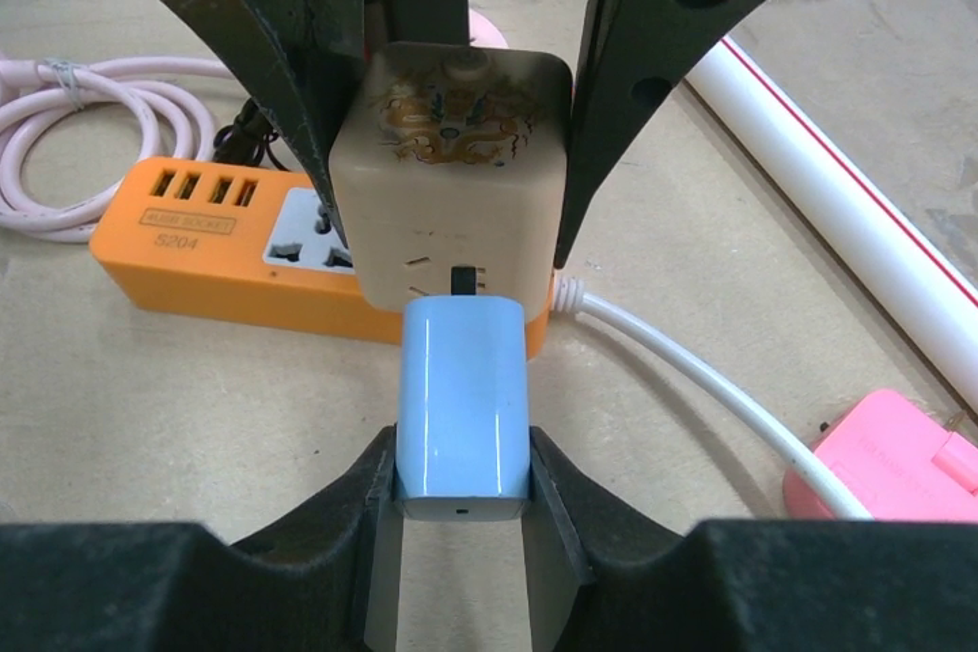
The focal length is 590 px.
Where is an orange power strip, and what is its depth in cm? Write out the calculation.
Position in the image: (211, 247)
Endpoints: (240, 323), (262, 169)
Apparent size = sqrt((262 - 240)**2 + (323 - 169)**2) = 156 px
Actual size ~ 5.6 cm
Depth = focal length * actual size / apparent size = 590 * 5.6 / 156 = 21.2 cm
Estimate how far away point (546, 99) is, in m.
0.147
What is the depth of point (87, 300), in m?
0.222
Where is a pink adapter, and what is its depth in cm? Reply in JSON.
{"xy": [916, 472], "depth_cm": 17.8}
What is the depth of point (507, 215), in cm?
14.0
